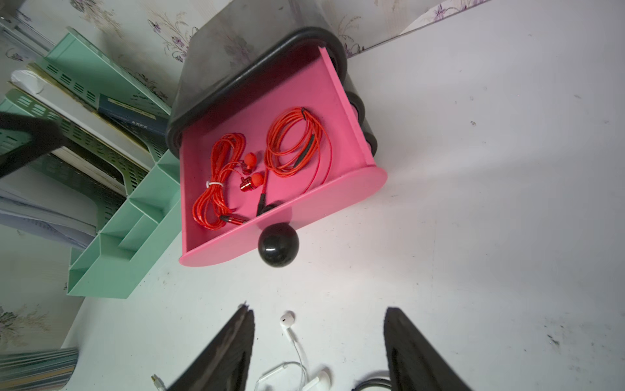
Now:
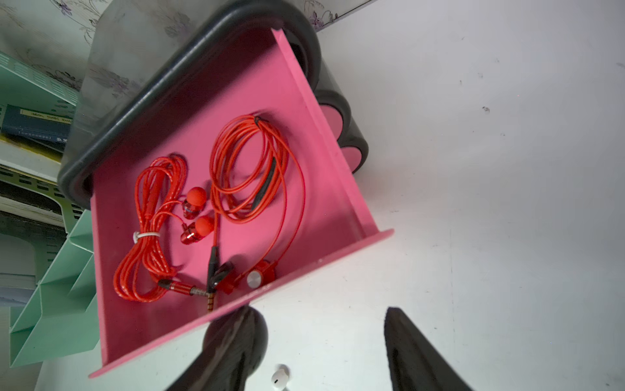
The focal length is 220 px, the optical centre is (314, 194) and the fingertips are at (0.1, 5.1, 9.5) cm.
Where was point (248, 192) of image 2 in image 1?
[291, 157]
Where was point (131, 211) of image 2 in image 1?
[203, 167]
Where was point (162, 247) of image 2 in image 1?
[223, 195]
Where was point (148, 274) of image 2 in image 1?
[213, 211]
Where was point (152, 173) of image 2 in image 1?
[221, 142]
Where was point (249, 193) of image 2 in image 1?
[291, 158]
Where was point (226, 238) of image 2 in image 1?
[270, 189]
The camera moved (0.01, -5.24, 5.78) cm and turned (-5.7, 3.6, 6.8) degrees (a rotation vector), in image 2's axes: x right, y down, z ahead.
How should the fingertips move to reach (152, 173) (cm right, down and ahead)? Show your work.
In image 1: (221, 142)
Lens distortion: small, but non-square pixels can throw off triangulation
Estimated depth ≈ 16.9 cm
Right of the camera = (x - centre x) * depth / focal length = (152 - 314) * 16.9 / 220 = -12.4 cm
Down from the camera = (y - centre y) * depth / focal length = (173 - 194) * 16.9 / 220 = -1.6 cm
From the fingertips = (right, down, depth) - fingertips = (-12.4, -1.6, 16.9) - (0.1, 5.1, 9.5) = (-12.5, -6.7, 7.4) cm
Between the fingers? no
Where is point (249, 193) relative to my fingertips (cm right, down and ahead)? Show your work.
In image 1: (291, 158)
Lens distortion: small, but non-square pixels can throw off triangulation
Estimated depth ≈ 13.9 cm
Right of the camera = (x - centre x) * depth / focal length = (249 - 314) * 13.9 / 220 = -4.1 cm
Down from the camera = (y - centre y) * depth / focal length = (193 - 194) * 13.9 / 220 = -0.1 cm
From the fingertips = (right, down, depth) - fingertips = (-4.1, -0.1, 13.9) - (0.1, 5.1, 9.5) = (-4.2, -5.2, 4.4) cm
Between the fingers? no
